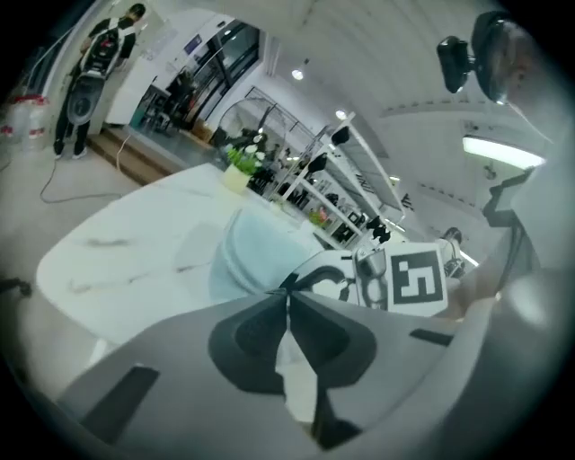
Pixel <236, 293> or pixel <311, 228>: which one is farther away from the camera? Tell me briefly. Between pixel <236, 293> and pixel <311, 228>, the one lying at greater depth is pixel <311, 228>.
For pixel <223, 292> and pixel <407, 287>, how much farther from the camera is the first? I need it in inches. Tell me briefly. Relative to pixel <407, 287>, pixel <223, 292> is further back by 2.0 in.
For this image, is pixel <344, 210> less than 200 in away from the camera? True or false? true
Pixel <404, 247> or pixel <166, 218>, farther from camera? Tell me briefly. Ranking pixel <404, 247> and pixel <166, 218> by depth, the farther comes out as pixel <166, 218>.
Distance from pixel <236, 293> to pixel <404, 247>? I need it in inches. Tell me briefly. Measured in 3D, the distance from pixel <404, 247> to pixel <236, 293> is 8.2 in.
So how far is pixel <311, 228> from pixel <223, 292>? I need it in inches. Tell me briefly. The actual distance between pixel <311, 228> and pixel <223, 292> is close to 22.2 in.
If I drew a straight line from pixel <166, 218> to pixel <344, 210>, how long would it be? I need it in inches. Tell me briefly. The distance separating pixel <166, 218> and pixel <344, 210> is roughly 83.2 in.
